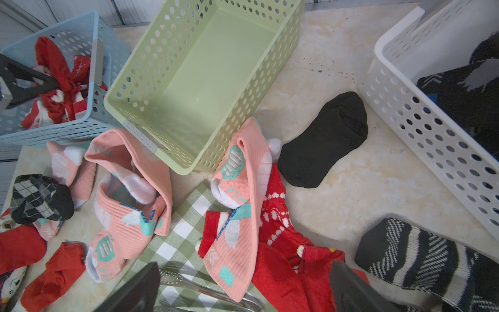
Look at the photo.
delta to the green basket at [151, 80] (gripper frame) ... 6.9 inches to the left; 2.9 inches up; 11.1 inches forward
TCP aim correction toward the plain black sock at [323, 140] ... 4.5 inches to the right; 0.1 inches up
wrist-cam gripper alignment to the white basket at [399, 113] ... 7.5 inches to the right; 1.8 inches up
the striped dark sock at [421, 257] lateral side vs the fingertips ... right
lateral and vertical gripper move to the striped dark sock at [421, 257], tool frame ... 8.4 inches to the right; 3.9 inches down
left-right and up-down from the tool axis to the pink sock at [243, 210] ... 0.2 inches to the left; 3.3 inches down
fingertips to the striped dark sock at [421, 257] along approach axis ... 3.3 inches
